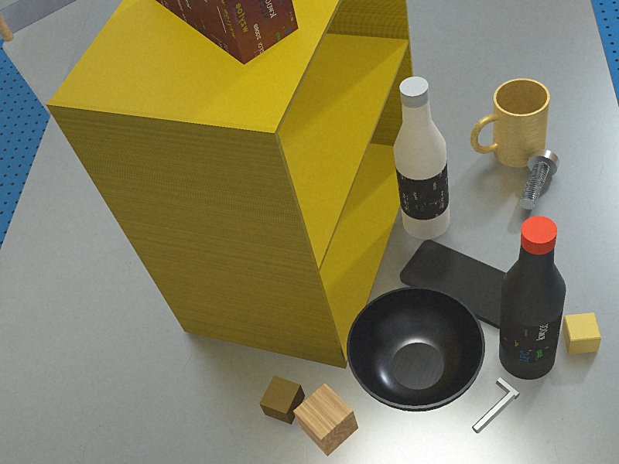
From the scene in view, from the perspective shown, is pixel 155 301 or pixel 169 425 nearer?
pixel 169 425

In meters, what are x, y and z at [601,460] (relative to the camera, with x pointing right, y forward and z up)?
(0.292, 0.759, -0.229)

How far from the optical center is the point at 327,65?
899 millimetres

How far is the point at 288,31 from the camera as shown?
25.07 inches

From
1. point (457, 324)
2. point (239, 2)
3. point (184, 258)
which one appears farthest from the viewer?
point (457, 324)

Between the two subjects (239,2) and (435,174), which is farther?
(435,174)

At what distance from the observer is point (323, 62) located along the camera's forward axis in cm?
90.4

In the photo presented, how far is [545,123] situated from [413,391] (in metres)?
0.386

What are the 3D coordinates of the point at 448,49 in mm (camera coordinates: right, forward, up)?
(214, 1171, 282)

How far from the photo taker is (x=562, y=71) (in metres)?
1.098

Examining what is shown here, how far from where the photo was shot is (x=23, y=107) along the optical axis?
8.743 feet

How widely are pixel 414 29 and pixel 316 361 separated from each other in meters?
0.602

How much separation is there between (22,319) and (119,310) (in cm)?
13.5

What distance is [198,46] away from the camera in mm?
653

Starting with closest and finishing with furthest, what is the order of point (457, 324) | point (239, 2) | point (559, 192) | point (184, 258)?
point (239, 2) < point (184, 258) < point (457, 324) < point (559, 192)

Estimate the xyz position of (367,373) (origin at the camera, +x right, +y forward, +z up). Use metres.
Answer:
(0.065, 0.840, -0.157)

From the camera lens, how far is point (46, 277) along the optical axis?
1.035 meters

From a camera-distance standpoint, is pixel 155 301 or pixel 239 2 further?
pixel 155 301

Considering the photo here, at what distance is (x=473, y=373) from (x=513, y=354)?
0.045 meters

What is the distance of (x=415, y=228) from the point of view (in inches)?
37.39

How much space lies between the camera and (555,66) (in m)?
1.107

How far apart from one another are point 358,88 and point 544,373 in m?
0.375

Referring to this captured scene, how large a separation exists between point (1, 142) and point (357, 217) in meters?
1.942
